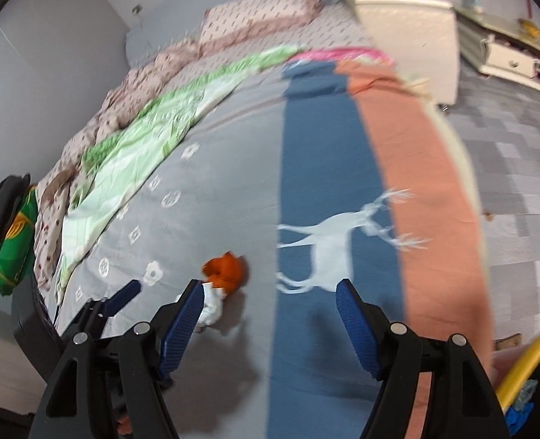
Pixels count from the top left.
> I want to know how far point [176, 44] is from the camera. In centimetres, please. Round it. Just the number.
122
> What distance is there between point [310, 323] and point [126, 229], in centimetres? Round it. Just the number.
43
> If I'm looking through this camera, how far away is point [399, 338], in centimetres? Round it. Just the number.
7
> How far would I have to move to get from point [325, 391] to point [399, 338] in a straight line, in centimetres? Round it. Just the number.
14
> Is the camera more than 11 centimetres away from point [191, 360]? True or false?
true
